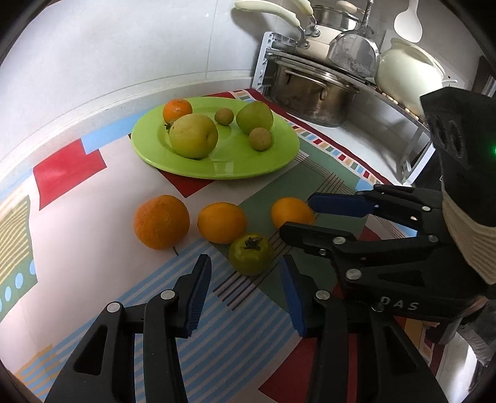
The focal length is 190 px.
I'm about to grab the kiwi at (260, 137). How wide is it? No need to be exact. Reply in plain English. My estimate is 27 millimeters.
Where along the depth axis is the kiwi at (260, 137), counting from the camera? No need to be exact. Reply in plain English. That's 212 millimeters.
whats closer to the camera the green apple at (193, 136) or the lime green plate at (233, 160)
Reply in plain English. The green apple is the nearer one.
